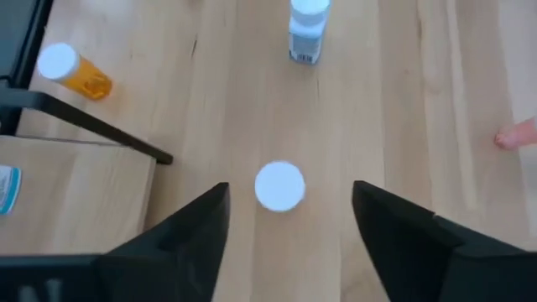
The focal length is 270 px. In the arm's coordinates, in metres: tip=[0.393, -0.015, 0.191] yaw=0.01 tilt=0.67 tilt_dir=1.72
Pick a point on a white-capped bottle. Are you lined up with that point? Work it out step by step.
White-capped bottle: at (279, 184)
Going straight down, the gripper lands at: (296, 221)
Offset right in the picture ≈ -0.015 m
Offset up in the picture ≈ 0.028 m
Picture right, in the arm's axes = (cos(yaw), sin(yaw)) = (cos(0.01), sin(0.01)) = (1.000, 0.010)
Picture up, in the arm's axes = (-sin(yaw), cos(yaw)) = (-0.010, 1.000)
Move = offset right × picture right + offset up × picture up = -0.015 × (1.000, 0.010) + 0.028 × (-0.010, 1.000) = (-0.015, 0.028) m
Goal = tip + move = (0.393, -0.015) + (-0.015, 0.028) = (0.378, 0.013) m
Distance to move = √((-0.015)² + 0.028²) = 0.032 m
Lined up (within 0.02 m)? 0.032 ≥ 0.02, so no
